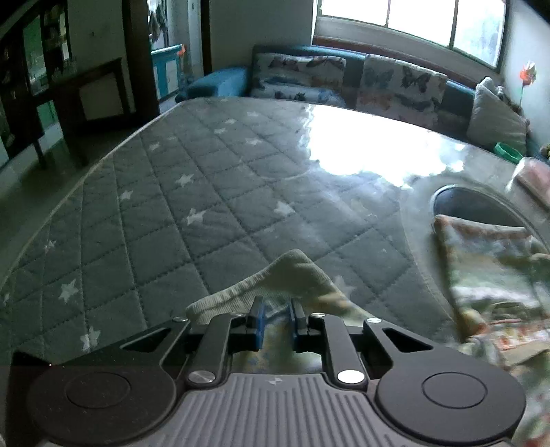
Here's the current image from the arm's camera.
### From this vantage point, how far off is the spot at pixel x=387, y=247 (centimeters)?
about 23.0 centimeters

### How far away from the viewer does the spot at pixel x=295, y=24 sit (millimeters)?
about 1345 millimeters

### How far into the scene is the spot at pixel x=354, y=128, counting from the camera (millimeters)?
about 426 millimeters

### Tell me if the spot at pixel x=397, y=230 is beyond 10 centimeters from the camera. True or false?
true

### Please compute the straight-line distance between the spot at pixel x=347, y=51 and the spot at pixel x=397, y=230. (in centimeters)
about 182.7 centimeters

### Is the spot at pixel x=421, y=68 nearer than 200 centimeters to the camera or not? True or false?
true

